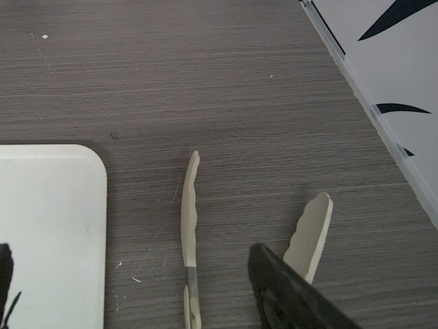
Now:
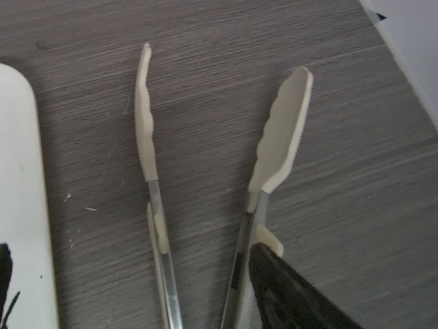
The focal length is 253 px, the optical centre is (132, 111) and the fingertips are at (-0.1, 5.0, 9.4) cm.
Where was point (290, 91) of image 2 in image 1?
[314, 212]
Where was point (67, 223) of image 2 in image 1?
[116, 287]
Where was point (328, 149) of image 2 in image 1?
[351, 272]
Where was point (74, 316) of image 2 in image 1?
out of view
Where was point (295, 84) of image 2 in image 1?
[318, 206]
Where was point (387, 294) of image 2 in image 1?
out of view
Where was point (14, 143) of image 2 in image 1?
[85, 209]
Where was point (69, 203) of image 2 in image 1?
[119, 270]
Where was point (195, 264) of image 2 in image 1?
out of view
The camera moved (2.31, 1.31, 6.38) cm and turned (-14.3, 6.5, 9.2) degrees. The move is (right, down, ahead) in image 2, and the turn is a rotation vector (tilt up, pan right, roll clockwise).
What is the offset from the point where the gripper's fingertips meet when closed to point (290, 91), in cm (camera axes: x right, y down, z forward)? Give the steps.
Match in image 1: (314, 212)
Lens distortion: small, but non-square pixels can throw off triangulation
Estimated depth ≈ 18.6 cm
Right of the camera ≈ 11.7 cm
Down from the camera ≈ -1.3 cm
Offset = (right, down, depth) - fingertips = (11.7, -1.3, 18.6) - (-0.1, 5.0, 9.4) = (11.8, -6.3, 9.2) cm
Would closing now pinch that exact spot? no
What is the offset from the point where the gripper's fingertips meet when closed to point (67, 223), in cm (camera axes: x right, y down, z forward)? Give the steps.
Match in image 1: (116, 287)
Lens distortion: small
Without the rotation = (116, 287) rotated by (14.3, -6.5, -9.2) degrees = (111, 209)
Parallax in x = 111 - 67 = 44 px
Pixels from centre = 111 - 132 = -21 px
Depth = (focal length · move right - pixels from centre · move ahead) / parallax = (253 · 2.31 - (-21) · 6.38) / 44 = (584.43 - (-133.98)) / 44 = 718.41 / 44 = 16.3 cm
Right of the camera ≈ -4.2 cm
Down from the camera ≈ 6.7 cm
Offset = (right, down, depth) - fingertips = (-4.2, 6.7, 16.3) - (-0.1, 5.0, 9.4) = (-4.1, 1.7, 6.9) cm
Would closing now pinch that exact spot? no
